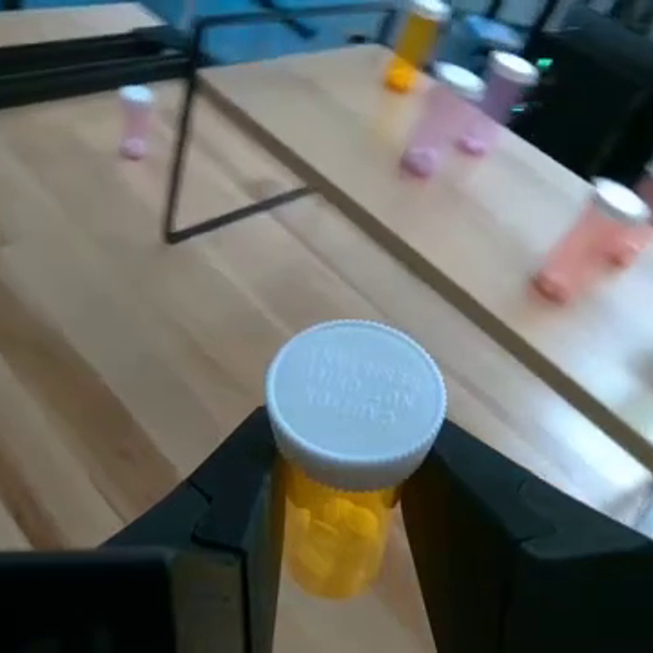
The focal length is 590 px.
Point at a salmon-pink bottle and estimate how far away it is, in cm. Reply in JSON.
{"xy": [614, 214], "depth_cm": 27.2}
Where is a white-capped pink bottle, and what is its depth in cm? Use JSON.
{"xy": [456, 89], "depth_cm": 32.4}
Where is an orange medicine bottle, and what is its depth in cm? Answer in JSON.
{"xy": [356, 392], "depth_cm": 8.2}
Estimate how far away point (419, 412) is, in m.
0.081
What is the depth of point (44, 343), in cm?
38.7
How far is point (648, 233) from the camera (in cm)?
34.1
